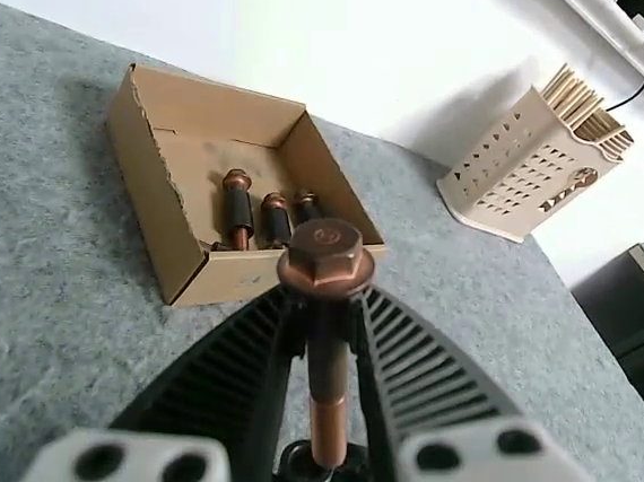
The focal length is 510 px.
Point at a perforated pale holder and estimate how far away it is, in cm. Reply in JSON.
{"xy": [531, 163], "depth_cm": 58.6}
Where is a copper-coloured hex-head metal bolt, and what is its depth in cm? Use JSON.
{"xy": [325, 264], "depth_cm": 10.3}
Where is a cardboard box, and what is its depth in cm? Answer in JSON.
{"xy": [182, 129], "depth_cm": 39.5}
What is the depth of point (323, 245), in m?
0.105
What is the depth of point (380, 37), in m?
0.522
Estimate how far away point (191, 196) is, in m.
0.359
